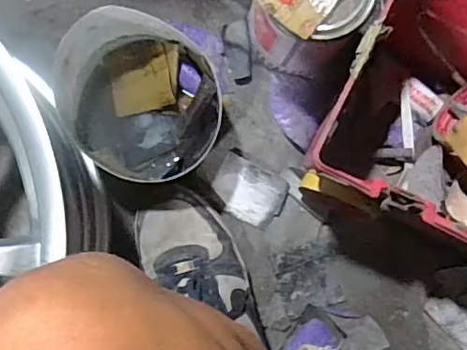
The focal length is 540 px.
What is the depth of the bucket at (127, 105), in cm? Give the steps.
Opposite edges: (135, 9), (135, 183)
Real size ≈ 17.8 cm
Size in pixels = 183 − 9 = 174 px
Distance = focal length × real size / size in pixels = 540 × 17.8 / 174 = 55.2 cm
